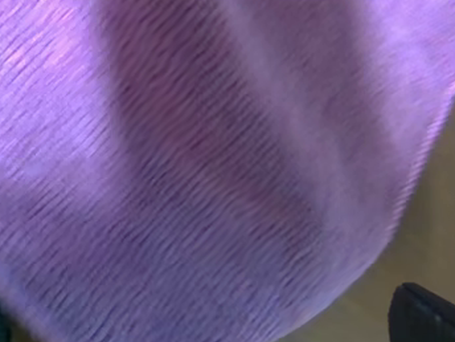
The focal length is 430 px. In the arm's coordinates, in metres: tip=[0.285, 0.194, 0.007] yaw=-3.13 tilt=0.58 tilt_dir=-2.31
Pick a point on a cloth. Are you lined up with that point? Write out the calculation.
Cloth: at (128, 104)
Spot straight below the gripper: (174, 306)
Offset right in the image ≈ -0.011 m
Offset up in the image ≈ 0.048 m
Image right, in the arm's axes = (cos(yaw), sin(yaw)) = (cos(-3.13), sin(-3.13)) = (-1.000, -0.012)
Image up, in the arm's axes = (-sin(yaw), cos(yaw)) = (0.012, -1.000)
Move = offset right × image right + offset up × image up = -0.011 × (-1.000, -0.012) + 0.048 × (0.012, -1.000) = (0.012, -0.048) m
New position = tip + move = (0.285, 0.194) + (0.012, -0.048) = (0.297, 0.146) m
Distance to move = √(0.012² + (-0.048)²) = 0.049 m
Lined up (within 0.02 m)? 0.049 ≥ 0.02, so no
